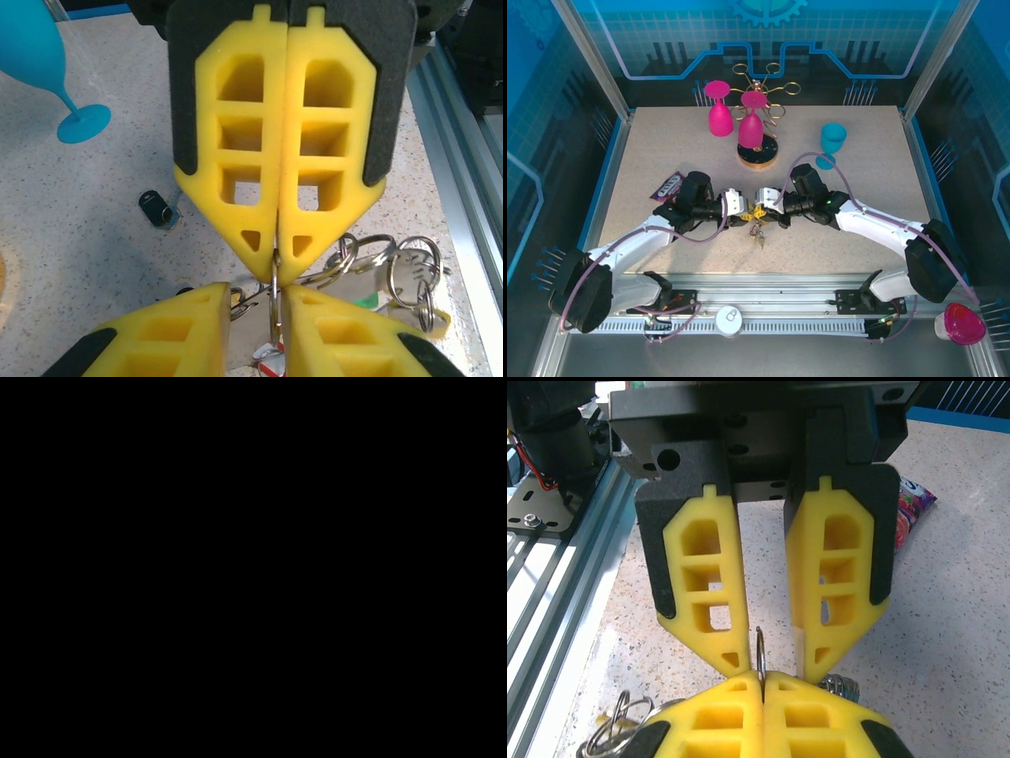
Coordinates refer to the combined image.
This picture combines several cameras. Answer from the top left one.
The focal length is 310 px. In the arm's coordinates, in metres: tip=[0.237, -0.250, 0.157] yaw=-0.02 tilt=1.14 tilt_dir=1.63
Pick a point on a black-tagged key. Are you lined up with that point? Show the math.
Black-tagged key: pixel (157, 209)
Where the gripper would land, going straight down: (255, 300)
Error right in the picture ≈ -0.121 m
Error up in the picture ≈ 0.136 m
Picture right, in the arm's axes = (cos(yaw), sin(yaw)) = (cos(-0.02), sin(-0.02)) = (1.000, -0.020)
Picture up, in the arm's axes = (-sin(yaw), cos(yaw)) = (0.020, 1.000)
Move = error right · picture right + error up · picture up = -0.121 · (1.000, -0.020) + 0.136 · (0.020, 1.000) = (-0.118, 0.138) m
Goal = tip + move = (0.237, -0.250) + (-0.118, 0.138) = (0.119, -0.112) m
Distance to move = √((-0.118)² + 0.138²) = 0.182 m
Lined up (within 0.02 m)? 0.182 ≥ 0.02, so no
